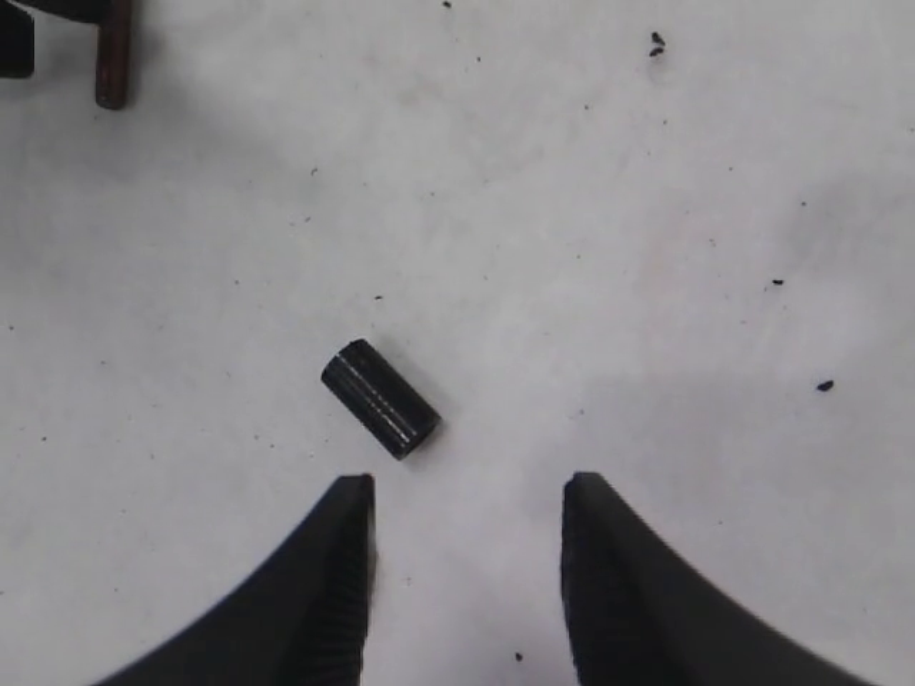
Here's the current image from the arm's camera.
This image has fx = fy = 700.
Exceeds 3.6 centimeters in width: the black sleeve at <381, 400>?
no
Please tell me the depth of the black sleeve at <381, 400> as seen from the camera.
19.9 centimeters
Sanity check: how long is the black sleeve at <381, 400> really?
3.6 centimeters
